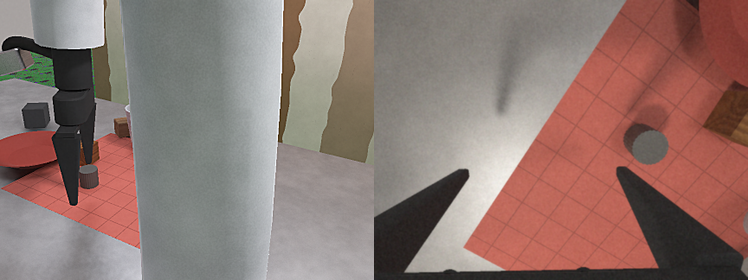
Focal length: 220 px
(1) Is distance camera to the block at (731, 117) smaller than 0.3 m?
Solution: yes
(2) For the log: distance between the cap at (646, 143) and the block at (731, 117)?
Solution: The distance of the cap at (646, 143) from the block at (731, 117) is about 0.065 m.
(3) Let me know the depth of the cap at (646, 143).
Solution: The camera sees the cap at (646, 143) at a depth of 0.167 m.
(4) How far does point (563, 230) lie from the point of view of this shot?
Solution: The distance from the camera to point (563, 230) is 0.219 m.
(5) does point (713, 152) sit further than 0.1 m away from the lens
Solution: yes
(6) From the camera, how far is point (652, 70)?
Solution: As far as I can tell, point (652, 70) is 0.178 m from the camera.
